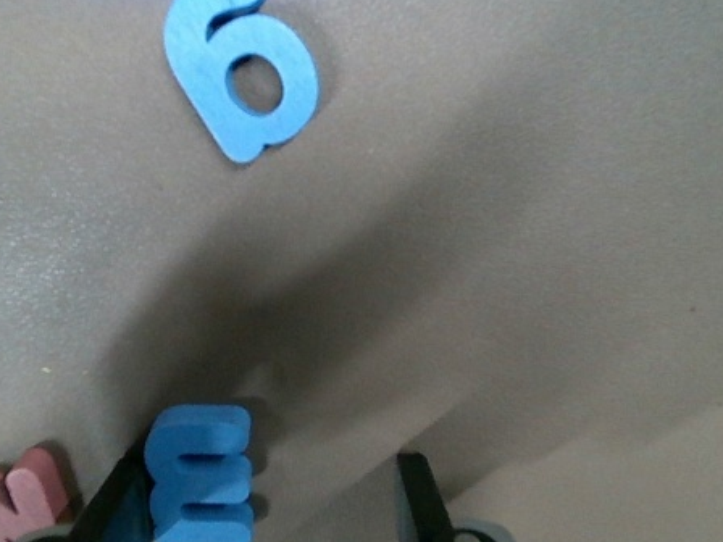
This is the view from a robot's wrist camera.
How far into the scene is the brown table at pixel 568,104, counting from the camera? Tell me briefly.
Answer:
Looks like 12.7cm.
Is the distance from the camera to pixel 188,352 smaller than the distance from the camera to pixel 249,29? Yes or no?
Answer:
No
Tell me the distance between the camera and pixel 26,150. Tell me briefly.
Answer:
About 12.2cm from the camera.
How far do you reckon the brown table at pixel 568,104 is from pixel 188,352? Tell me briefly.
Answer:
About 9.7cm.
